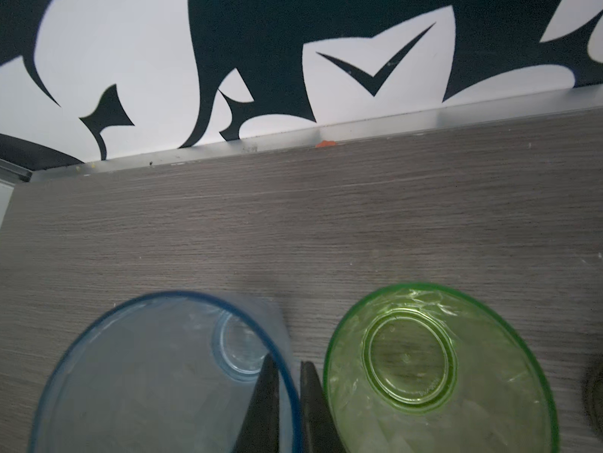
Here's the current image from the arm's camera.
Q: Please tell me the depth of the point at x=462, y=94 as seen from the camera. Use cm. No need to be exact.
A: 23 centimeters.
Q: What depth would a depth sensor at the camera report for the point at x=68, y=88? Use cm. No need to be exact.
A: 26 centimeters.
Q: From the viewpoint of this shot, is the point at x=64, y=50 under 50 centimeters away?
A: Yes.
Q: Which is the more distant of the point at x=121, y=258 and the point at x=58, y=158?
A: The point at x=58, y=158.
